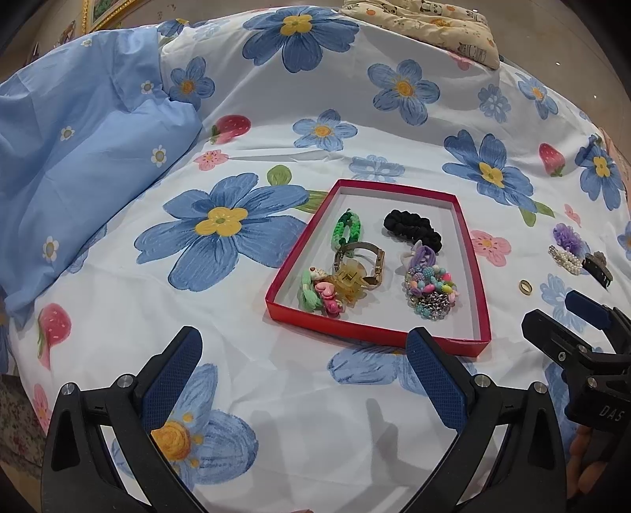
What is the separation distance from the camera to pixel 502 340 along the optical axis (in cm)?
17.2

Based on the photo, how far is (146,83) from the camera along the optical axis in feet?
1.523

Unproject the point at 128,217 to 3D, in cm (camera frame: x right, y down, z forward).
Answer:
(-33.1, -7.9, 36.6)

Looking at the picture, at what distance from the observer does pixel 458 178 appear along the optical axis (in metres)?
0.414

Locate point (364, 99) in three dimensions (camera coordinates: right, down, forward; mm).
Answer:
(137, -363, 453)

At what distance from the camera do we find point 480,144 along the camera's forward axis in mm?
445

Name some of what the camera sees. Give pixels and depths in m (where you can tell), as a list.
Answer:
- red shallow tray (379,331): 0.185 m
- gold ring (524,287)
- purple flower (567,236)
- green clip (346,232): 0.327 m
- black scrunchie (412,229): 0.299 m
- pearl clip (565,258)

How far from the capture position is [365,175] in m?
0.446

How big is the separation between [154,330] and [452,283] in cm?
31.9

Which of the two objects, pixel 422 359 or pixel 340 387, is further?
pixel 340 387

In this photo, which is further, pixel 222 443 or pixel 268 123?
pixel 268 123

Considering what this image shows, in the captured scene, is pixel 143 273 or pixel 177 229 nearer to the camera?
pixel 143 273

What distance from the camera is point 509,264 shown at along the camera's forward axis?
25.1 centimetres

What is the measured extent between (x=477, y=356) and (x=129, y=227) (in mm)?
518

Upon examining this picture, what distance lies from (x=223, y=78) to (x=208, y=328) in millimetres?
600

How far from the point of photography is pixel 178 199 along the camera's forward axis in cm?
40.0

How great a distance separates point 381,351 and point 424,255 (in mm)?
137

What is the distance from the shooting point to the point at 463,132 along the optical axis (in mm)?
441
